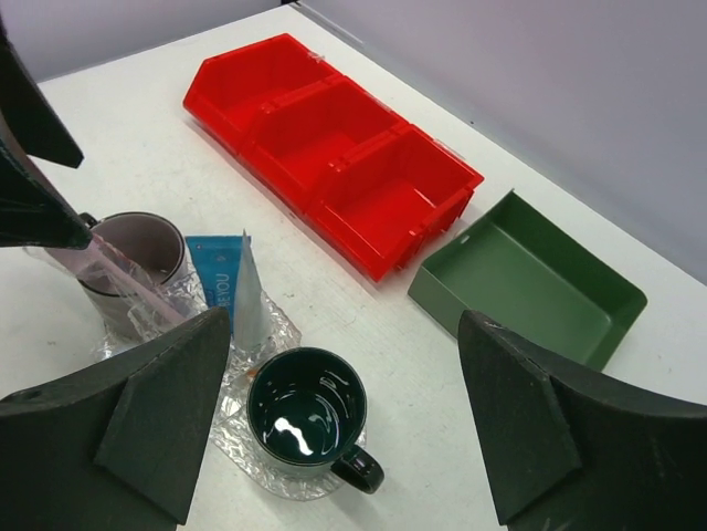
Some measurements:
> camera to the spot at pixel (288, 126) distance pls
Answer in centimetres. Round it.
It's about 56 cm away.
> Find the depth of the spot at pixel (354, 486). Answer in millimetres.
The spot at pixel (354, 486) sits about 340 mm away.
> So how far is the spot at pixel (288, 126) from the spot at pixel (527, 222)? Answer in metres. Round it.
My estimate is 0.33 m.
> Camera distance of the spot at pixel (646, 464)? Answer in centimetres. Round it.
Roughly 6 cm from the viewpoint.
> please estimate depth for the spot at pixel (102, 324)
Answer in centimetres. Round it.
Roughly 42 cm from the viewpoint.
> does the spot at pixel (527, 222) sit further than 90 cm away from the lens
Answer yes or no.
no
